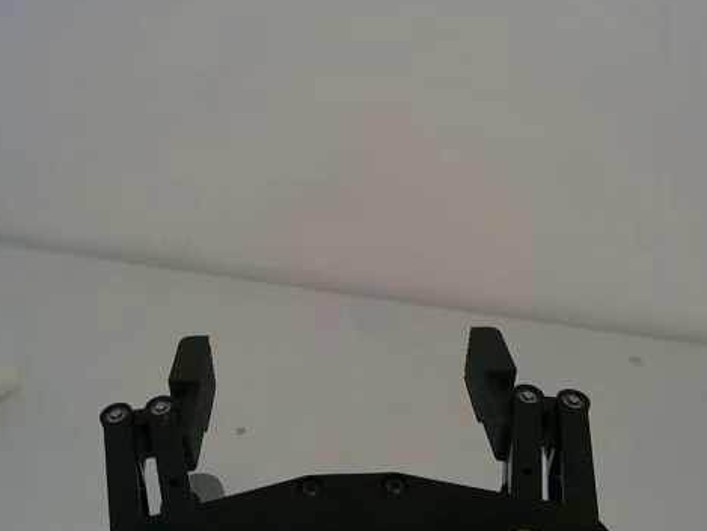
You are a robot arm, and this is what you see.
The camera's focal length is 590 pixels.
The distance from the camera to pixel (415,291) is 460 mm.
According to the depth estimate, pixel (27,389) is 342 mm from the camera.
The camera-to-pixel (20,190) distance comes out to 496 mm.
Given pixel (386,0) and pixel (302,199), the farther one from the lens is pixel (302,199).
